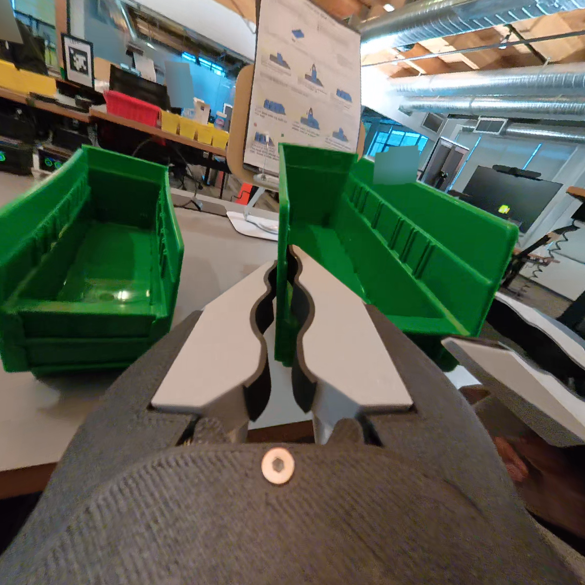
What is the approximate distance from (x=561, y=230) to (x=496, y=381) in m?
5.03

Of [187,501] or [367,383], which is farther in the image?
[367,383]

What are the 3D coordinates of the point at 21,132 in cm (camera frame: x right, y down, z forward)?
(-52.9, -31.4, 49.6)

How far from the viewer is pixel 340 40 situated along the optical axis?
65.6 cm

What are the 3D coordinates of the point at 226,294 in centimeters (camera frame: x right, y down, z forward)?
(-2.5, 0.0, 10.1)

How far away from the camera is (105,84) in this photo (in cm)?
237.4

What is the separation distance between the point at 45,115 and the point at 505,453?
2113 millimetres

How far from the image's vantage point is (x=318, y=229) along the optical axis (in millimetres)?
364

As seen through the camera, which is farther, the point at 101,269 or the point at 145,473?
the point at 101,269

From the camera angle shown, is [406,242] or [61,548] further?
[406,242]

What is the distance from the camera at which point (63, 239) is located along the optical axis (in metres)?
0.25

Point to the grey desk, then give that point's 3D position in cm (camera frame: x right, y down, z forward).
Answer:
[30, 413], at (-18.2, 8.4, 18.5)

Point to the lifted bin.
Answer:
(396, 249)

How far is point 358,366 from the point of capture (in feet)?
0.25

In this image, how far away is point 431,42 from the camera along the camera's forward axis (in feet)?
14.93

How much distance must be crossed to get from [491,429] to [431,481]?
14.3 centimetres

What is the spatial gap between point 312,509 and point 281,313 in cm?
8.7

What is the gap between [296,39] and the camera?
0.58m

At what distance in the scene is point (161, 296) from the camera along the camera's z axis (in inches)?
9.49
